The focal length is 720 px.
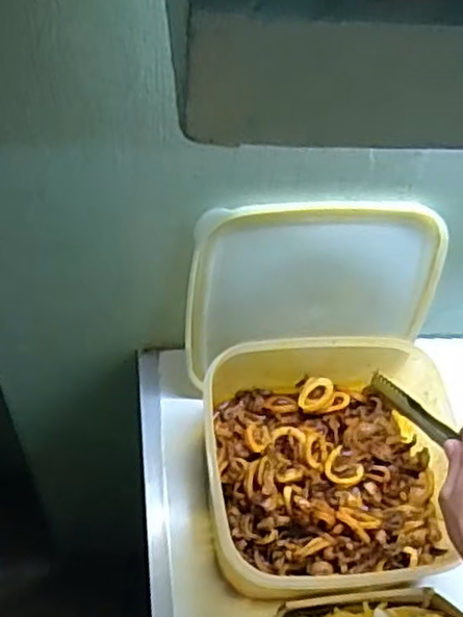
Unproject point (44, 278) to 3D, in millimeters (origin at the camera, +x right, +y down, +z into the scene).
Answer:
(-156, -24, 610)

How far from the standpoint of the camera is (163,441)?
66.4 centimetres

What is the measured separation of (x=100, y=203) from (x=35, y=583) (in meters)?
0.91

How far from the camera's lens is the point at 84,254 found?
1.941 feet

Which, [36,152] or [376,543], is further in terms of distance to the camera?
[376,543]

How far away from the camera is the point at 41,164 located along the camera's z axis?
0.51 m

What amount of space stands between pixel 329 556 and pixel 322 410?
144 mm

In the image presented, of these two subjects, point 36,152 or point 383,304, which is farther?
point 383,304

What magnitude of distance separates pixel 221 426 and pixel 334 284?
0.16 m

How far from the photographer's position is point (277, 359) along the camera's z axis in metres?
0.67

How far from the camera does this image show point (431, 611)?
57.6 cm

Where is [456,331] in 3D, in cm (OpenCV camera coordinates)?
(23.0, 2.5, 74.4)

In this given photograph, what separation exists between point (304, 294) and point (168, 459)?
194mm

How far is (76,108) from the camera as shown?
18.67 inches

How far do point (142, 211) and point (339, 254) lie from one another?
169mm

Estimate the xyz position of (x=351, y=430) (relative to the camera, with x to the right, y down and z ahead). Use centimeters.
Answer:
(11.1, 11.3, 65.9)

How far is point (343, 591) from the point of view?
56.9 centimetres

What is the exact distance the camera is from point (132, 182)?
0.53 metres

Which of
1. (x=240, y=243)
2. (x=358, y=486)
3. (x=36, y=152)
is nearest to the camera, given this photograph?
(x=36, y=152)

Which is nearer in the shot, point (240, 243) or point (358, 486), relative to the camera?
point (240, 243)

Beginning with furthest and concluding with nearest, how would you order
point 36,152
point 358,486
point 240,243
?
point 358,486, point 240,243, point 36,152

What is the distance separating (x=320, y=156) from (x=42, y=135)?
0.20 metres

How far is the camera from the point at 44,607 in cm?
120.3
